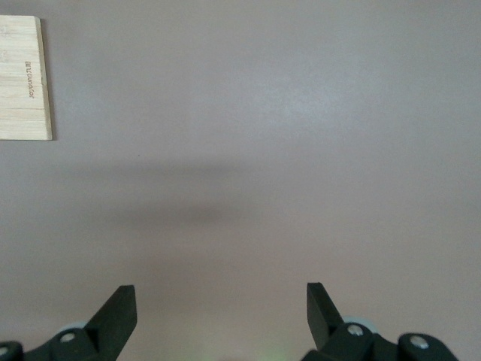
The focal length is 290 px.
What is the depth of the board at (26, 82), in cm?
55.7
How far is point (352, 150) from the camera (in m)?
0.603
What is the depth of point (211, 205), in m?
0.633
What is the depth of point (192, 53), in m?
0.577
